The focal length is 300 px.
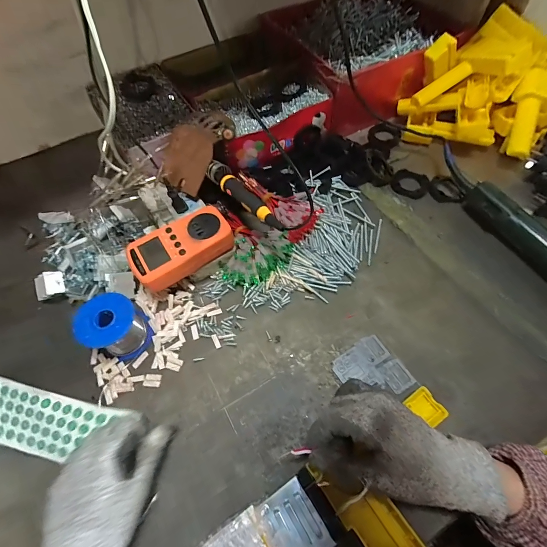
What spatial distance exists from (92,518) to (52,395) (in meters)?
0.148

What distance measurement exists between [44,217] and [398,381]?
1.771 feet

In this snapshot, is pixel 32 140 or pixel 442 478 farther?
pixel 32 140

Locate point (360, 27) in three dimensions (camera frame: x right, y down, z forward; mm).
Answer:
(172, -485, 587)

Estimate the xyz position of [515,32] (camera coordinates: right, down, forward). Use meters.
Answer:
(0.427, -0.425, 0.525)

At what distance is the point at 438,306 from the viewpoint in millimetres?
380

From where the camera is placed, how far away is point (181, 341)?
37.4cm

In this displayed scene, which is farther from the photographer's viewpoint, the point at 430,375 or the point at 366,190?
the point at 366,190

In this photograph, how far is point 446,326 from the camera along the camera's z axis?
1.199ft

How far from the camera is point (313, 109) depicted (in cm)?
47.5

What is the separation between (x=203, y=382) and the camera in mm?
349

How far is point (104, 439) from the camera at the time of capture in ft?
0.910

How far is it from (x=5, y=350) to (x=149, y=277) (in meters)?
0.205

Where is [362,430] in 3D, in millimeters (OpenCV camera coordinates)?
(71, 125, 238)

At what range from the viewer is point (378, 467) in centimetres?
23.8

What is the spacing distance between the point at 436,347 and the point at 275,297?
0.204m

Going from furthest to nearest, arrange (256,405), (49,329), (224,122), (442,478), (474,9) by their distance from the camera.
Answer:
(474,9) > (224,122) > (49,329) > (256,405) > (442,478)

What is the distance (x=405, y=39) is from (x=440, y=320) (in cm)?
52.3

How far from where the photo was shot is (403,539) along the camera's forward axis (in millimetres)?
268

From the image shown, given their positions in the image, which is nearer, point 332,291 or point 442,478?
point 442,478

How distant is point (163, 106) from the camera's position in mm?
507

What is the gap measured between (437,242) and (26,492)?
567 millimetres

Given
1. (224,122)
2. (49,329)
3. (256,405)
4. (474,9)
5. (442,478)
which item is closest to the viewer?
(442,478)
